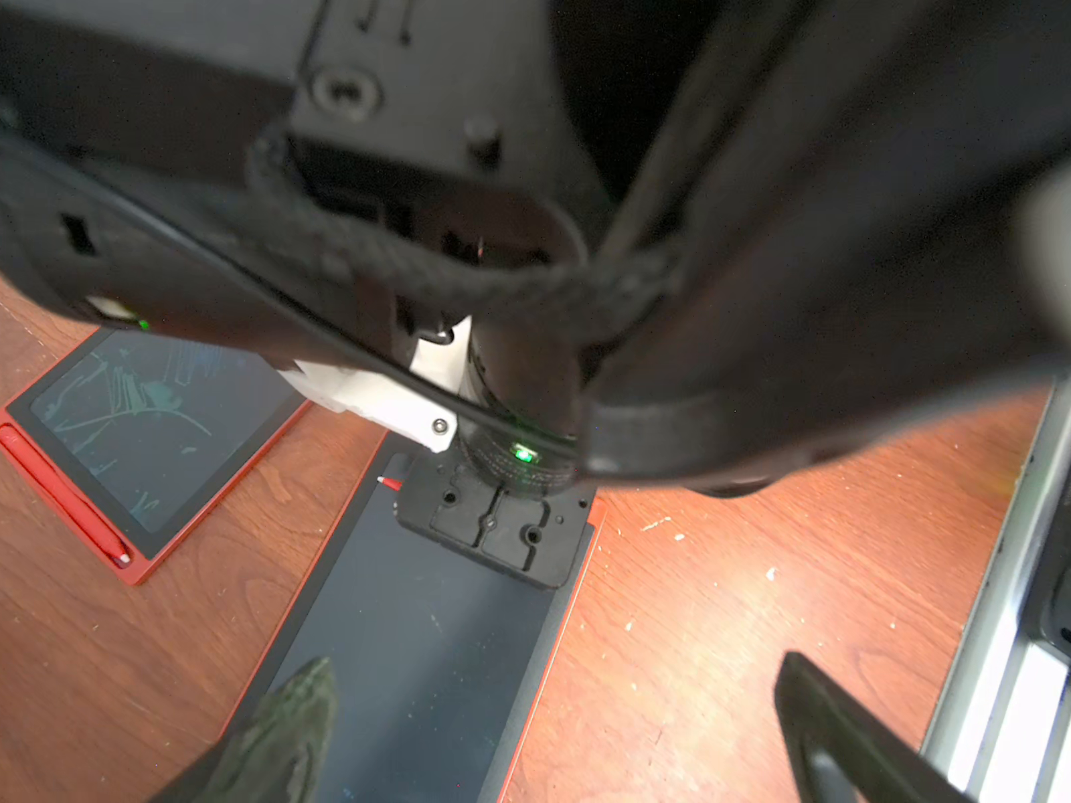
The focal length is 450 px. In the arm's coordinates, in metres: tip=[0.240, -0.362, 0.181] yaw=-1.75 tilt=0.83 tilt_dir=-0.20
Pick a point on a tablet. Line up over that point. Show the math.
Tablet: pixel (134, 433)
Spot straight below the gripper: (556, 621)
Error right in the image ≈ -0.252 m
Error up in the image ≈ 0.100 m
Image right, in the arm's axes = (cos(yaw), sin(yaw)) = (cos(-1.75), sin(-1.75)) = (-0.178, -0.984)
Image up, in the arm's axes = (-sin(yaw), cos(yaw)) = (0.984, -0.178)
Move = error right × image right + error up × image up = -0.252 × (-0.178, -0.984) + 0.100 × (0.984, -0.178) = (0.143, 0.230) m
Target = tip + move = (0.240, -0.362) + (0.143, 0.230) = (0.383, -0.132) m
Length of the move = √(0.143² + 0.230²) = 0.271 m
Lined up already (within 0.02 m)? 0.271 ≥ 0.02, so no
